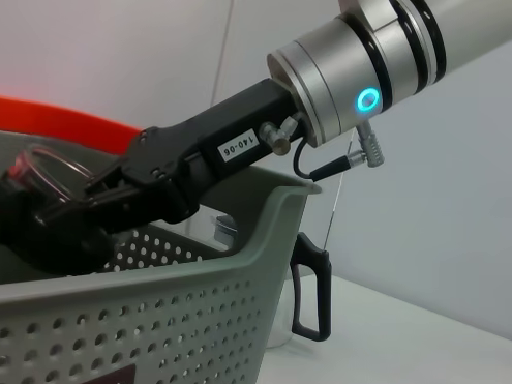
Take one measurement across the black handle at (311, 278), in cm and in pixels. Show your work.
Real size ≈ 10.1 cm
Endpoints: (311, 242), (311, 340)
Size in pixels = 340 − 242 = 98 px
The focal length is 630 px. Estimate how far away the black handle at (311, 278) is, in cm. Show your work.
Depth = focal length × real size / size in pixels = 630 × 10.1 / 98 = 64.9 cm
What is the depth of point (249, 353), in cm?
36.4
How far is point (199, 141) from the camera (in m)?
0.375
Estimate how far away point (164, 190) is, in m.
0.370
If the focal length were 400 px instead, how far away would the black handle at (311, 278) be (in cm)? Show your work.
Depth = focal length × real size / size in pixels = 400 × 10.1 / 98 = 41.2 cm
